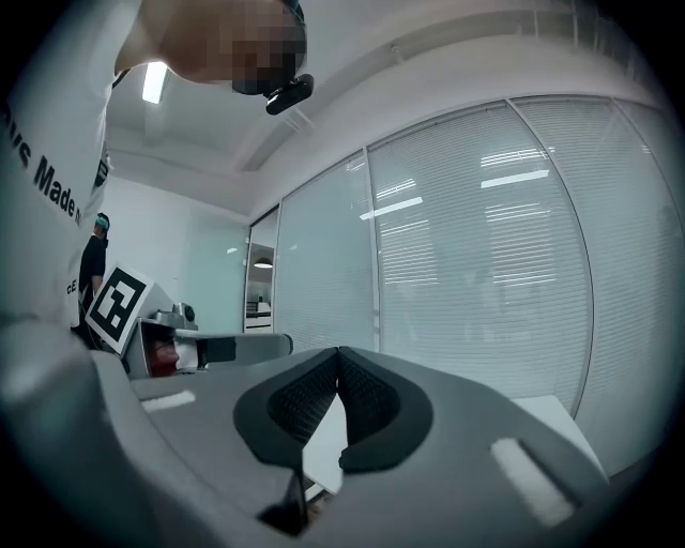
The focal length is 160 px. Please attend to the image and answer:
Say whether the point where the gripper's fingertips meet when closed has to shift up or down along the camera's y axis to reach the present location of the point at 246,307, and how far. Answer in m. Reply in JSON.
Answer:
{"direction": "down", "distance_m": 0.588}

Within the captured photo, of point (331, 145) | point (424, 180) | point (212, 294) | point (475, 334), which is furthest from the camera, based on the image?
point (212, 294)

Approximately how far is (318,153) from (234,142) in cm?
185.9

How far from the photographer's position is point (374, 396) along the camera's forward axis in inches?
2.67

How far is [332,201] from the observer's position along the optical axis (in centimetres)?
136.2

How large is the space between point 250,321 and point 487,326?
3.18m

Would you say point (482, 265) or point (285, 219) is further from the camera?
point (285, 219)

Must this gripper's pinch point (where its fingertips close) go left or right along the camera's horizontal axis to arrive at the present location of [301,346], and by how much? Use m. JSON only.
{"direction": "left", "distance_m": 0.382}

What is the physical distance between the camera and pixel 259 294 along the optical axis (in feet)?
8.81

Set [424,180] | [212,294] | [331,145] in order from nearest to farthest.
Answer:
1. [424,180]
2. [331,145]
3. [212,294]

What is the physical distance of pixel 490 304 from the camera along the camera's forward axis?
612 mm

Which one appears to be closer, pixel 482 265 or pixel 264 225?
pixel 482 265

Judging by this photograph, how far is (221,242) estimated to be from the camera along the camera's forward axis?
233.6cm

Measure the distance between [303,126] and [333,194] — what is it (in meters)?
1.65

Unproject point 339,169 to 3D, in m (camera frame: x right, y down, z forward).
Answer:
(-0.033, -0.957, 1.367)

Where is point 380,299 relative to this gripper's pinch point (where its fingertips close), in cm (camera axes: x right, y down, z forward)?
(23.9, 11.8, 87.8)

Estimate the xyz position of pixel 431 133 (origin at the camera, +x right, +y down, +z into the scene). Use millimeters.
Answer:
(629, -985, 852)

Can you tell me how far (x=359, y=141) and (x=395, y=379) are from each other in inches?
69.66

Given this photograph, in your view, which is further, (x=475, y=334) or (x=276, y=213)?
(x=276, y=213)

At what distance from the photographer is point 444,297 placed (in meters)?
0.76

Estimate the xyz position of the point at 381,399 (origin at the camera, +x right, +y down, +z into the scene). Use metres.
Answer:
(0.018, 0.060, 0.063)

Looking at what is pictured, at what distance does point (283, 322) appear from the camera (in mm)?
1608

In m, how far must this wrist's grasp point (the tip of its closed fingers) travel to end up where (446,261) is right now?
0.87

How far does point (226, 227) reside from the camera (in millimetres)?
2420

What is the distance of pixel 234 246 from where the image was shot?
2.53m

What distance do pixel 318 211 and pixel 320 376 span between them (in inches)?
60.21

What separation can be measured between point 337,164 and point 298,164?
0.80 metres
